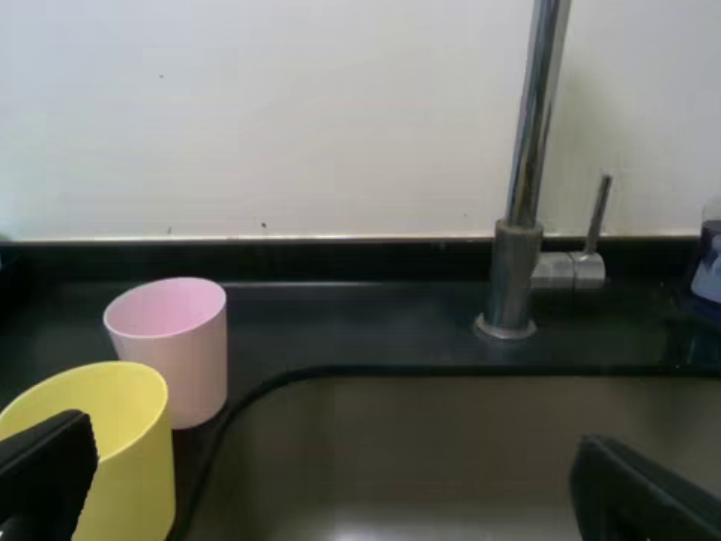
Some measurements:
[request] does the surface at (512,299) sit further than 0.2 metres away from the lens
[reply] yep
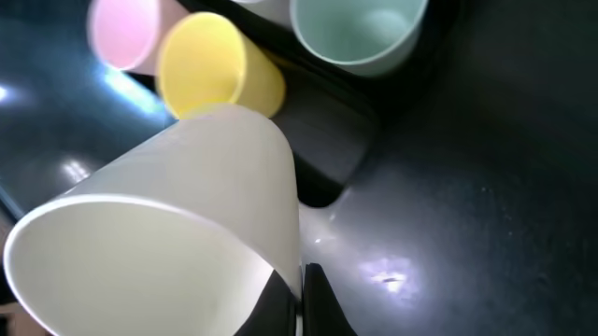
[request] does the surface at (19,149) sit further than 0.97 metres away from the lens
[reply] nope
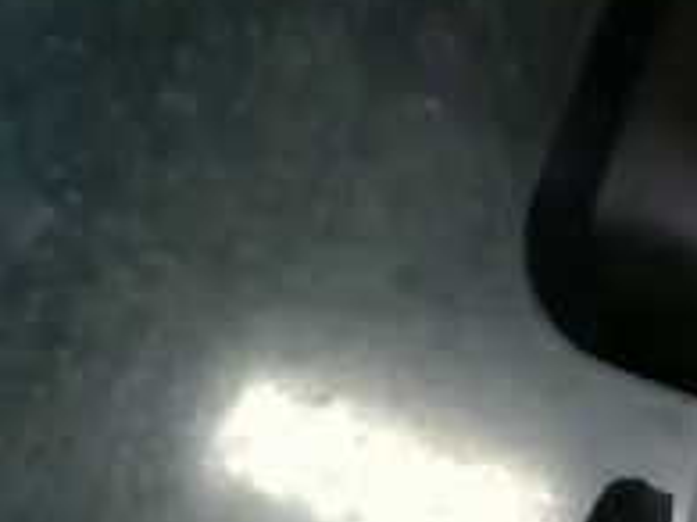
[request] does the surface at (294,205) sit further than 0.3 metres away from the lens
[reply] nope
